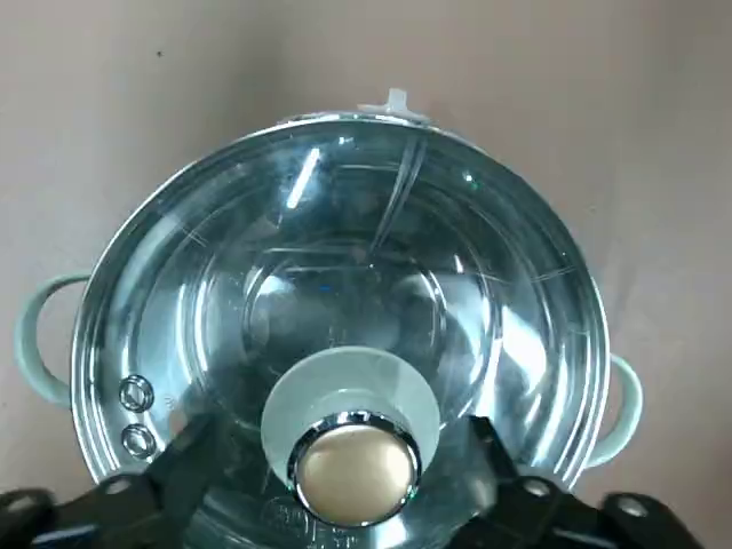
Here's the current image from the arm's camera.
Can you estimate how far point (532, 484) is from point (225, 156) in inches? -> Estimated: 6.5 in.
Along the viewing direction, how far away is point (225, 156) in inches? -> Roughly 7.4 in.
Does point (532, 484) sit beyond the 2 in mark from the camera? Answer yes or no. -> yes
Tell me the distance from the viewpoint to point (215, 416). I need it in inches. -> It's 8.3 in away.
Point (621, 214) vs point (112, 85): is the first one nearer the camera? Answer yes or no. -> no
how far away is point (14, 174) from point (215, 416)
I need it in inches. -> My estimate is 9.0 in.
